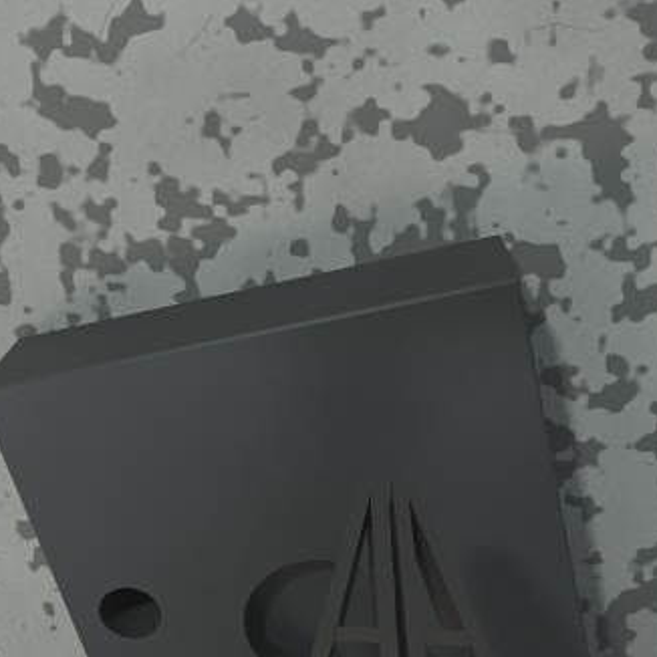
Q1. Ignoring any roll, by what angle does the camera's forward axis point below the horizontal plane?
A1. 66°.

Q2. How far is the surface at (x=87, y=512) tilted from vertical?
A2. 90°.

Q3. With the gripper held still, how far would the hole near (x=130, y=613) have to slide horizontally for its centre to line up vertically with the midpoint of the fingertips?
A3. 6.3 cm.

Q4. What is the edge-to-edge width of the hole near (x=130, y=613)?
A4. 1.1 cm.

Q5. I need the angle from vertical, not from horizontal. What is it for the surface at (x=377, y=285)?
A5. 0°.

